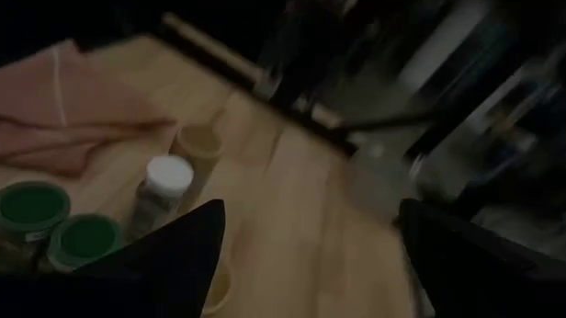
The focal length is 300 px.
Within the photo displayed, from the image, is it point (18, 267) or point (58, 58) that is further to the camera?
point (58, 58)

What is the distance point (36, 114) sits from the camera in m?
0.361

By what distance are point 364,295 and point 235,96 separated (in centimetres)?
47.7

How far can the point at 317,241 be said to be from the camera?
482 mm

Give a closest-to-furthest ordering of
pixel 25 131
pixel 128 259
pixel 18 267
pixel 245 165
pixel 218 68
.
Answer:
pixel 128 259
pixel 18 267
pixel 25 131
pixel 245 165
pixel 218 68

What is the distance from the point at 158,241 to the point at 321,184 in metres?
0.546

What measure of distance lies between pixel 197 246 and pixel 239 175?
0.424 meters

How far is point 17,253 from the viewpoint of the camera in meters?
0.208

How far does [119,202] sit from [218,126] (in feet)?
0.814

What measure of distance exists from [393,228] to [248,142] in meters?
0.356

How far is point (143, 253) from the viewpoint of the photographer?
6.4cm

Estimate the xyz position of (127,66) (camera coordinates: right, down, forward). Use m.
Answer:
(-0.286, -0.170, 0.550)

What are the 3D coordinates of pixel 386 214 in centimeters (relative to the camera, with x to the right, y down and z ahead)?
(22.9, 12.3, 65.1)

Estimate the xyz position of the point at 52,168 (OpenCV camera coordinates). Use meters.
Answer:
(-0.265, 0.011, 0.344)

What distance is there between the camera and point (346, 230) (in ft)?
1.778

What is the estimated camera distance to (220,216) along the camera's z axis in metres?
0.099

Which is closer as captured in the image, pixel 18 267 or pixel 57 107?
pixel 18 267

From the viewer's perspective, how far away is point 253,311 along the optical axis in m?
0.346

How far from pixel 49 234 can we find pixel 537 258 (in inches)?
10.42

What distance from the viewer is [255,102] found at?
0.709 meters

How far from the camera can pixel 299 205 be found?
1.723 feet

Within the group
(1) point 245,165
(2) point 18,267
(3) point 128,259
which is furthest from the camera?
(1) point 245,165
